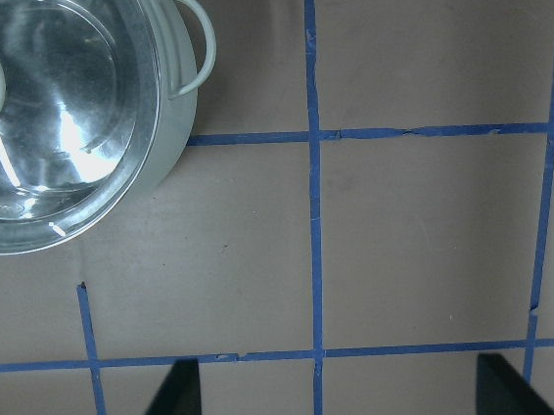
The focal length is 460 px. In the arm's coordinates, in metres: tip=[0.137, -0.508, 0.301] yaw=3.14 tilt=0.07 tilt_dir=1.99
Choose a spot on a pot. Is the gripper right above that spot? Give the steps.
Pot: at (94, 79)
Where the gripper would land: (305, 206)
Error right in the picture ~ -0.178 m
Error up in the picture ~ 0.125 m
Picture right, in the arm's axes = (cos(yaw), sin(yaw)) = (cos(3.14), sin(3.14)) = (-1.000, 0.002)
Picture up, in the arm's axes = (-sin(yaw), cos(yaw)) = (-0.002, -1.000)
Move = error right * picture right + error up * picture up = -0.178 * (-1.000, 0.002) + 0.125 * (-0.002, -1.000) = (0.178, -0.125) m
Target = tip + move = (0.137, -0.508) + (0.178, -0.125) = (0.315, -0.633) m
Length of the move = sqrt(0.178**2 + (-0.125)**2) = 0.218 m
Lined up (within 0.02 m)? 0.218 >= 0.02, so no
